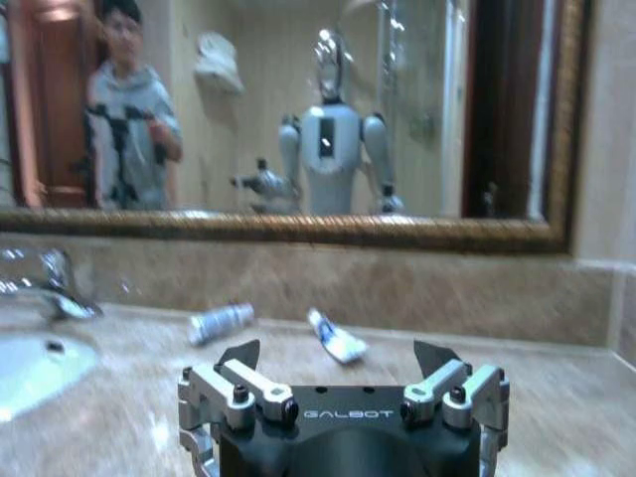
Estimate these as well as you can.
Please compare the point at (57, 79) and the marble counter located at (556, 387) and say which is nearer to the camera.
The marble counter located at (556, 387).
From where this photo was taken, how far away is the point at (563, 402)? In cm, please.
Estimated at 45.6 cm.
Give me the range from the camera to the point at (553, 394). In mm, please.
About 475 mm.
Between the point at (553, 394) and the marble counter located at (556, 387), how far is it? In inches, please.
It comes to 0.8 in.
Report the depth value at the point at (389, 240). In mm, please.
About 640 mm from the camera.
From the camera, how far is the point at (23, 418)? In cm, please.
Looks like 42.4 cm.
